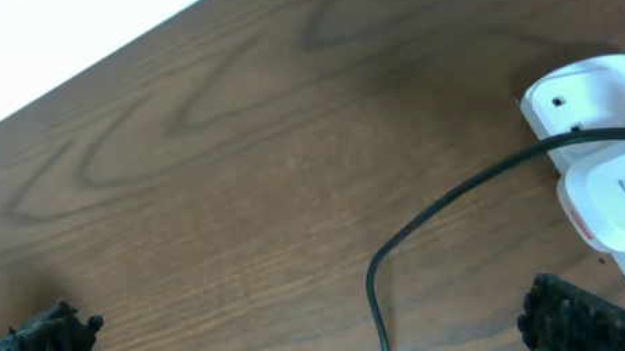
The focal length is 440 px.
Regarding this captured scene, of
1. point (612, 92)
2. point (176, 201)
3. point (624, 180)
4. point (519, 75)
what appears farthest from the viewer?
point (176, 201)

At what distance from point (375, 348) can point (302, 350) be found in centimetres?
5.1

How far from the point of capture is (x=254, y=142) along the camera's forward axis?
351 mm

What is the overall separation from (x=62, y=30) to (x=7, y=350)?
374mm

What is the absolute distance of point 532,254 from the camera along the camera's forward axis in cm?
28.0

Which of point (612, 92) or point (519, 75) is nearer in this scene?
point (612, 92)

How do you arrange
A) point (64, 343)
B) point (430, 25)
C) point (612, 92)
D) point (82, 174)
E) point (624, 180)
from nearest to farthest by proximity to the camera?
1. point (64, 343)
2. point (624, 180)
3. point (612, 92)
4. point (430, 25)
5. point (82, 174)

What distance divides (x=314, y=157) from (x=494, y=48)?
0.482 ft

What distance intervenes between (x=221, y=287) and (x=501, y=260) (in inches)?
7.70

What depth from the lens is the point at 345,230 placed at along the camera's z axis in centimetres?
31.6

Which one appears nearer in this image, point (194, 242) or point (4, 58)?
point (194, 242)

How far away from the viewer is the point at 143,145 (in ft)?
1.25

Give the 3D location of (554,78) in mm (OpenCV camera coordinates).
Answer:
(143, -58, 269)

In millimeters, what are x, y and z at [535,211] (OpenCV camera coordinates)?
(139, 22, 284)

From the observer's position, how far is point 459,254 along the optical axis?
29.1 cm

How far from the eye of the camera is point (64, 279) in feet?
1.24

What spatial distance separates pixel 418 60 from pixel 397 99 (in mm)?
32

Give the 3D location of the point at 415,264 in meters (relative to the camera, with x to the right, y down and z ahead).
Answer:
(0.068, 0.059, 0.298)

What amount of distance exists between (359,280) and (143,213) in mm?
189

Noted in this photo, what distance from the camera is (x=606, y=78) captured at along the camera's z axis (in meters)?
0.26

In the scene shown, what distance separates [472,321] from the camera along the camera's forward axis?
0.28m

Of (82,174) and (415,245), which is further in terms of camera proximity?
(82,174)

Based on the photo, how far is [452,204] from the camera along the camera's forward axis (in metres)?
0.30
